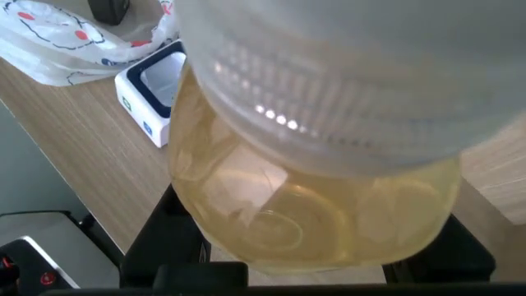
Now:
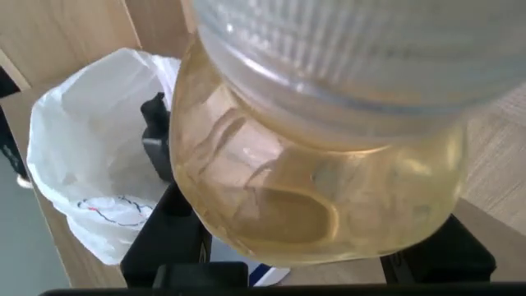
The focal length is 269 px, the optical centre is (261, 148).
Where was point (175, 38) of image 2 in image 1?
out of view
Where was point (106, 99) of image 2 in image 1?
out of view
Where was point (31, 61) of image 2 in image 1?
out of view
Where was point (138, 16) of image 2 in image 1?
out of view
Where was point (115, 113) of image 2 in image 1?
out of view
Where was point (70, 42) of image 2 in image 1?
out of view
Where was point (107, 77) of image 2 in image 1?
out of view
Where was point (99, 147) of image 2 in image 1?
out of view
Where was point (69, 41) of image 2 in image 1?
out of view
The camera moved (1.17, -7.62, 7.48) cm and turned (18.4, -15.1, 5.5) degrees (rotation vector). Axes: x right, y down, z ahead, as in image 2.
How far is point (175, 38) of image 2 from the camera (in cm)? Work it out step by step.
Match in image 1: out of view, so can't triangulate
Estimated depth ≈ 73.3 cm
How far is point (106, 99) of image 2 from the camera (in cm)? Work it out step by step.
Match in image 1: out of view, so can't triangulate
Estimated depth ≈ 41.7 cm
